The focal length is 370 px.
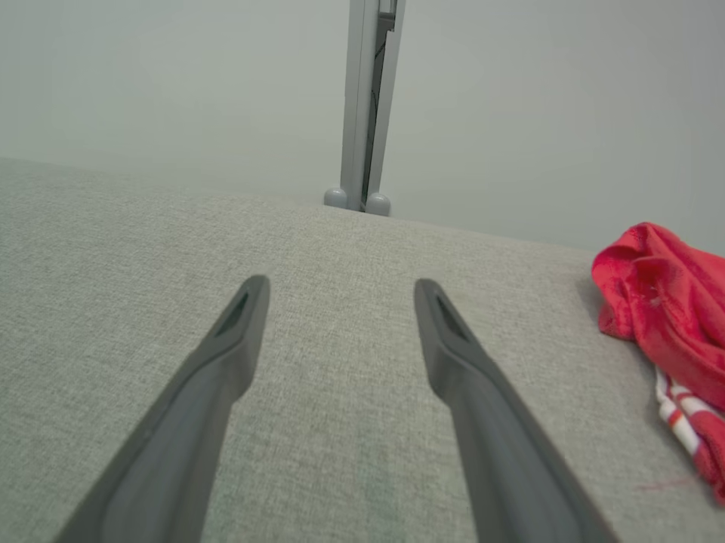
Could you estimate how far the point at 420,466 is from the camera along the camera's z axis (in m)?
0.138

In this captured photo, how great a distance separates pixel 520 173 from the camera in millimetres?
525

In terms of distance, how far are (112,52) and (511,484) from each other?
725 mm

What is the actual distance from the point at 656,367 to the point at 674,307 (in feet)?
0.103

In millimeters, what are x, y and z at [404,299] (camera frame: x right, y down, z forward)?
(24, 16, 213)

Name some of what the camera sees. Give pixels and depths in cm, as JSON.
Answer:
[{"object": "grey post", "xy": [362, 105], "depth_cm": 51.5}, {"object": "garment", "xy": [710, 354], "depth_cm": 16.0}]

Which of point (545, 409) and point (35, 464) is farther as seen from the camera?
point (545, 409)

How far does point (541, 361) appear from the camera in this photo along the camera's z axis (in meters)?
0.186

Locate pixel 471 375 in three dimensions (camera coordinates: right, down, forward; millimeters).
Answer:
(22, 21, 76)

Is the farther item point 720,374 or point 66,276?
point 66,276

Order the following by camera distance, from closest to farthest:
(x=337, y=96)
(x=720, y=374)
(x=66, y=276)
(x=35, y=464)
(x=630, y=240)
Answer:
(x=35, y=464)
(x=720, y=374)
(x=66, y=276)
(x=630, y=240)
(x=337, y=96)

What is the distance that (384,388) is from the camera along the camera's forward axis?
0.534ft

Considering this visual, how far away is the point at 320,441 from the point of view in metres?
0.140

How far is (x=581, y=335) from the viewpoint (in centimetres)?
20.6

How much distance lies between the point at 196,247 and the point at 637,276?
10.56 inches

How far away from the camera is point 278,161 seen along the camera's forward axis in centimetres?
58.3

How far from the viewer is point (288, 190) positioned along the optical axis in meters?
0.610

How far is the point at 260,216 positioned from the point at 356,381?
17.4cm
